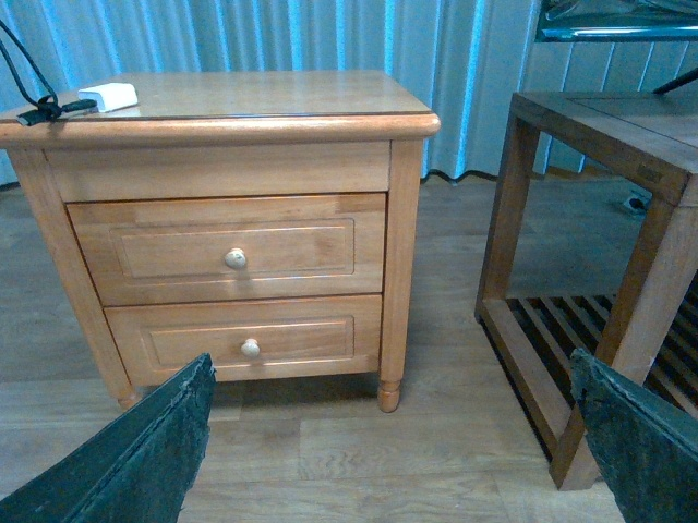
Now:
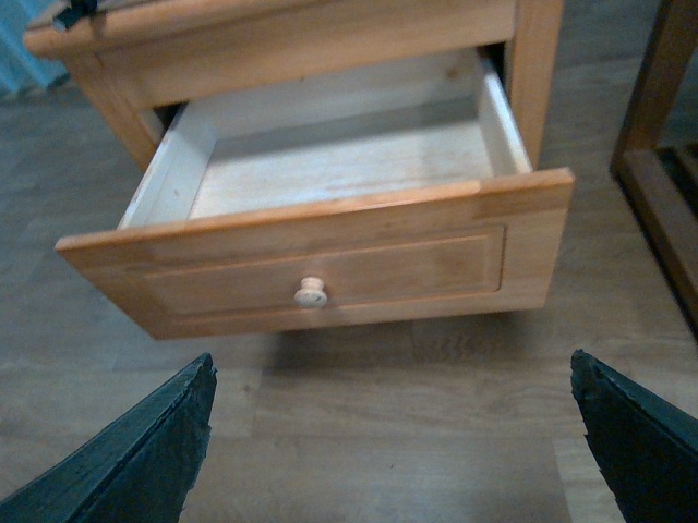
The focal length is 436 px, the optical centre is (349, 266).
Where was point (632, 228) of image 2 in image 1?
[492, 361]
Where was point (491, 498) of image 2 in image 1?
out of view
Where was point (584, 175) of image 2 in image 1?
[455, 317]
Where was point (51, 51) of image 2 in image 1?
[2, 141]
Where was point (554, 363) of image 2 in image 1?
[430, 479]
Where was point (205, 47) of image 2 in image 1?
[145, 160]
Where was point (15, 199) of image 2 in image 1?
out of view
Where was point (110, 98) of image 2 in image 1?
[44, 188]
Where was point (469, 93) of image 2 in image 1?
hidden
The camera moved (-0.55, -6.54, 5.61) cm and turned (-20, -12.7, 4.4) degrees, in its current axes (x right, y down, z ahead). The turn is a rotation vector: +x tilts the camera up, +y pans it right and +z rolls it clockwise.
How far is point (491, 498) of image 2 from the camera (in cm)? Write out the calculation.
Same point in image 1: out of view, so can't triangulate
Estimated depth ≈ 51.4 cm
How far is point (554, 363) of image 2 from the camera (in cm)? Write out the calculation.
Same point in image 1: (430, 479)
Lens distortion: small
With the camera's turn undone = (430, 479) rotated by (20, 12.7, -4.4) degrees = (533, 310)
Shift in y = 310 - 363 = -53 px
Pixels from centre = 310 - 266 = 44 px
Depth = (focal length * move down - pixels from centre * move ahead) / shift = (436 * (-6.54) - 44 * 5.61) / (-53) = (-2851.44 - 246.84) / (-53) = -3098.28 / (-53) = 58.5 cm
